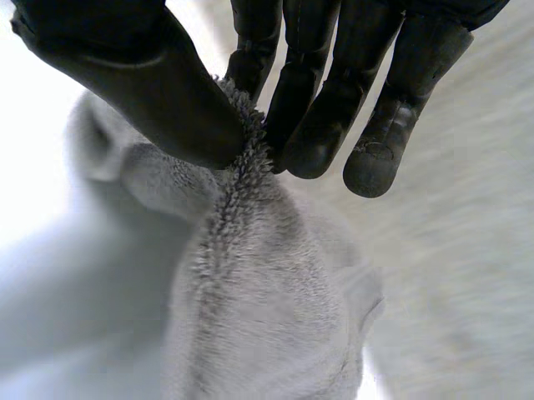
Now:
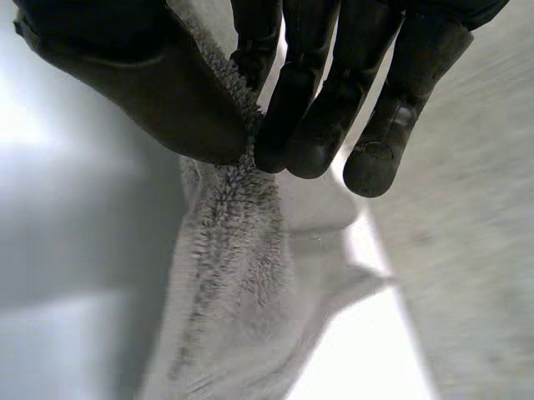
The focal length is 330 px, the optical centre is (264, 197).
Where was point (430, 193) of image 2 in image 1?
[369, 210]
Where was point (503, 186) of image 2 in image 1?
[429, 198]
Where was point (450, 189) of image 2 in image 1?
[385, 205]
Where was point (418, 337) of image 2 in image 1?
[374, 344]
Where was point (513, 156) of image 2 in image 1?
[433, 171]
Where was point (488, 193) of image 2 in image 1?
[417, 206]
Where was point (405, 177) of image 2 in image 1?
[346, 197]
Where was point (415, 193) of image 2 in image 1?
[356, 211]
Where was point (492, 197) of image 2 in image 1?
[421, 210]
